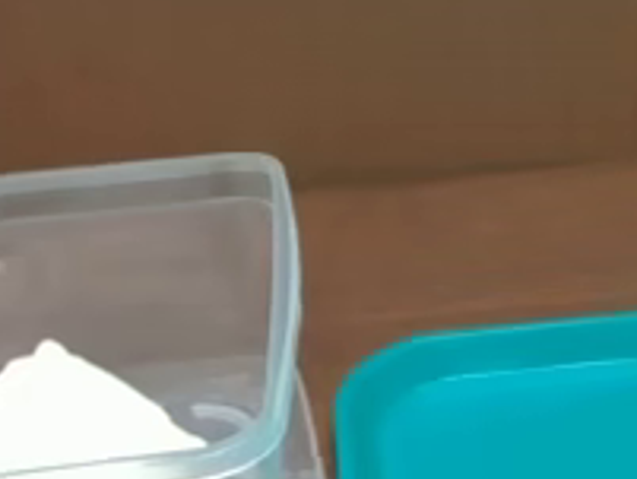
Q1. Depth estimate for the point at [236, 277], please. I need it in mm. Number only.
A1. 405

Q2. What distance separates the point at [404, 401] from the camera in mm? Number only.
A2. 414

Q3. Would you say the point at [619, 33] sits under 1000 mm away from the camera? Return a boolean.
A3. true

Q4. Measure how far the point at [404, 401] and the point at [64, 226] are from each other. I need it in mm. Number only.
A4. 147

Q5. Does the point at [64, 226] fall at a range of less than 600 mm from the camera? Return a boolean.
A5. true

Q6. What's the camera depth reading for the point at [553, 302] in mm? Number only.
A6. 479

